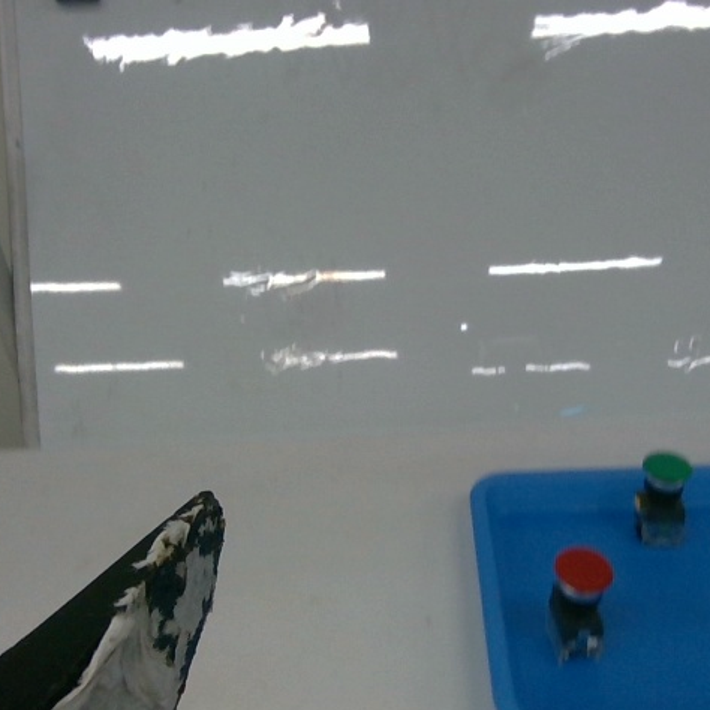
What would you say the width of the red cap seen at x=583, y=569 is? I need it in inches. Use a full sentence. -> For the red cap seen at x=583, y=569, the width is 1.4in.
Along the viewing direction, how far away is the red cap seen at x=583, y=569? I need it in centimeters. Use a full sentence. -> The red cap seen at x=583, y=569 is at a depth of 39.2cm.
